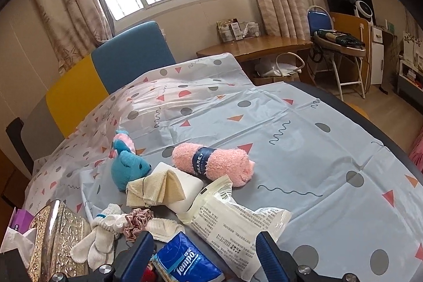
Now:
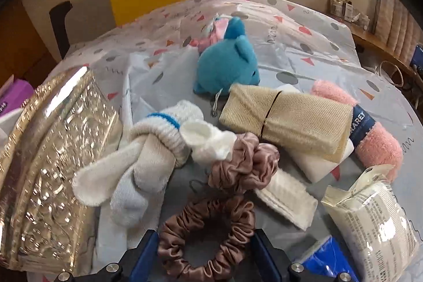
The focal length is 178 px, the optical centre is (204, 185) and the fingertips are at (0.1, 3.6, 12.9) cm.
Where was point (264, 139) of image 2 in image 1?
[146, 207]
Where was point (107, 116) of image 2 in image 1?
[79, 222]
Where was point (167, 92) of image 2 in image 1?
[106, 197]
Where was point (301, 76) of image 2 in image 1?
[177, 143]
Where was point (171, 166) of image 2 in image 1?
[111, 237]
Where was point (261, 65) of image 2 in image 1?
[153, 150]
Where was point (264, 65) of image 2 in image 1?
[154, 149]
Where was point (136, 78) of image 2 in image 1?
[88, 192]
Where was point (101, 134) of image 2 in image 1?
[79, 232]
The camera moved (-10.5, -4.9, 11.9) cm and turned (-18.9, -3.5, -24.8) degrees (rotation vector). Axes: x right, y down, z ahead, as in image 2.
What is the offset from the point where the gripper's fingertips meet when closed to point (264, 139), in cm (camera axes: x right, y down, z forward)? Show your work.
In image 1: (146, 207)
Lens distortion: too large to triangulate
Depth ≈ 13.4 cm
Right of the camera ≈ 4.8 cm
Down from the camera ≈ -3.7 cm
From the fingertips = (right, down, depth) - fingertips = (4.8, -3.7, 13.4) - (0.1, 3.6, 12.9) = (4.7, -7.3, 0.5) cm
If I closed now, would that point be between the fingertips? no
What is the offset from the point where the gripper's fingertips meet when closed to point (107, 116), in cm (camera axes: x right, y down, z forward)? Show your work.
In image 1: (79, 222)
Lens distortion: too large to triangulate
Depth ≈ 14.6 cm
Right of the camera ≈ -9.4 cm
Down from the camera ≈ -6.8 cm
From the fingertips = (right, down, depth) - fingertips = (-9.4, -6.8, 14.6) - (0.1, 3.6, 12.9) = (-9.5, -10.4, 1.7) cm
If I closed now, would that point be between the fingertips? no
